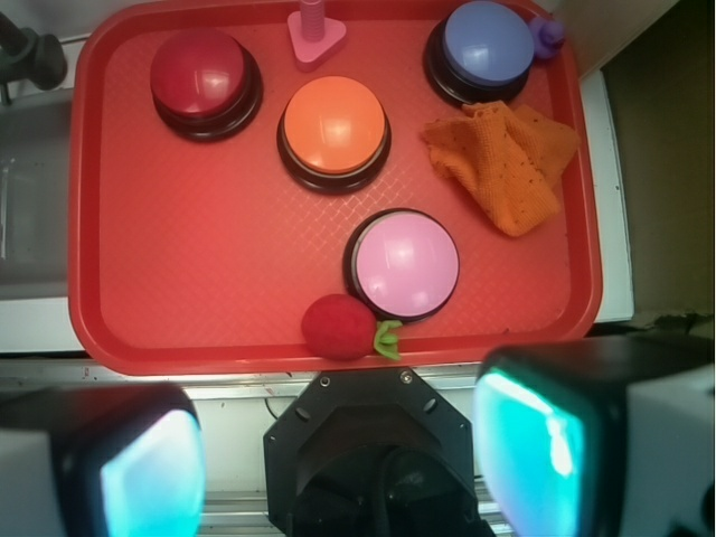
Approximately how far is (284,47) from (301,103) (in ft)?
0.27

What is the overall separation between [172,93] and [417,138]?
19.1 centimetres

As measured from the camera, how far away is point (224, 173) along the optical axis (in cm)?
29.2

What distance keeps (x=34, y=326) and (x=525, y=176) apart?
1.320ft

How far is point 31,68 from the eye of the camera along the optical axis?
27.2 centimetres

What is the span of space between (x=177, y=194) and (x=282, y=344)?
145 mm

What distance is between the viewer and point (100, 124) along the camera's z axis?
0.951 ft

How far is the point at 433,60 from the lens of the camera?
0.952ft

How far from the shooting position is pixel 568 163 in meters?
0.30

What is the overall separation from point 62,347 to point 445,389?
0.31m

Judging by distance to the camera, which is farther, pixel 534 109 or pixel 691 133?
pixel 534 109

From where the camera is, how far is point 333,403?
262mm

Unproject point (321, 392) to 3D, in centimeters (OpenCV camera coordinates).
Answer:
(-1.3, 8.5, 26.4)

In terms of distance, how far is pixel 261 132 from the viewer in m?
0.29

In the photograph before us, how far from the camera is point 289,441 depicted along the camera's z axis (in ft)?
0.84

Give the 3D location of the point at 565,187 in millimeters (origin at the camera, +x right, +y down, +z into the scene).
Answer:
(188, -72, 298)

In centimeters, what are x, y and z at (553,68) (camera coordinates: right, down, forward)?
(18.5, -17.8, 30.3)

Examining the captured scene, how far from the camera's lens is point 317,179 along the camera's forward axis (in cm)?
27.2

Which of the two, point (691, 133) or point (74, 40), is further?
point (74, 40)

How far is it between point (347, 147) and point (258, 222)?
90 mm
